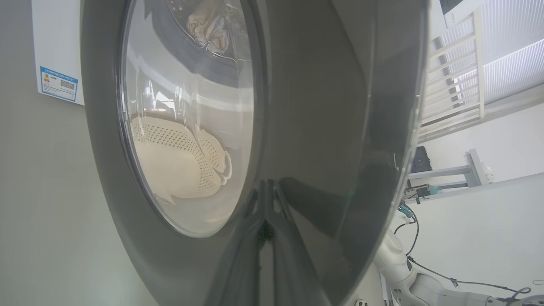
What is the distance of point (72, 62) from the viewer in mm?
348

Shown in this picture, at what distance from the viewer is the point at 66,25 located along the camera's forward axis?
303mm

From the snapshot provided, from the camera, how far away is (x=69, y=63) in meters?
0.348
